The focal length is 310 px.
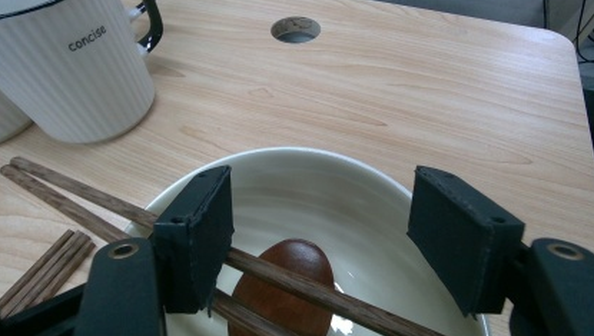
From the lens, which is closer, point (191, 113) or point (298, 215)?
point (298, 215)

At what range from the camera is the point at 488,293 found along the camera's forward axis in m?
0.071

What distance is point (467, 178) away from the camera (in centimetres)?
20.1

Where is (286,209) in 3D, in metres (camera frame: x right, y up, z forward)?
(-0.005, -0.020, 0.149)

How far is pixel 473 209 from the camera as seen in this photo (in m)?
0.073

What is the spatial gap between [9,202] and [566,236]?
0.340m

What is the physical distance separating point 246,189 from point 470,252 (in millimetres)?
90

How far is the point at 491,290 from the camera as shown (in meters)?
0.071

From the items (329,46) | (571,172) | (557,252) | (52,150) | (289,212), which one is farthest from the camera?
(329,46)

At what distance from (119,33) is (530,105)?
299 millimetres

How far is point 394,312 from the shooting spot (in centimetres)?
13.3

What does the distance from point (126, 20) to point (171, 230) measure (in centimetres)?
20.3

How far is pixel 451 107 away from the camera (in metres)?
0.239

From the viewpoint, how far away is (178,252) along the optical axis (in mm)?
65

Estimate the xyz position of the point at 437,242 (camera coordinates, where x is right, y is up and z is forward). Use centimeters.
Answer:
(3.8, -2.0, 8.5)

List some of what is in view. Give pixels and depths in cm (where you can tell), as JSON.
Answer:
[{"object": "cream bowl", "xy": [301, 156], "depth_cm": 12.9}, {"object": "dark wooden spoon", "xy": [289, 262]}]

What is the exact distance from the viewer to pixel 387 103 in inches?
9.60
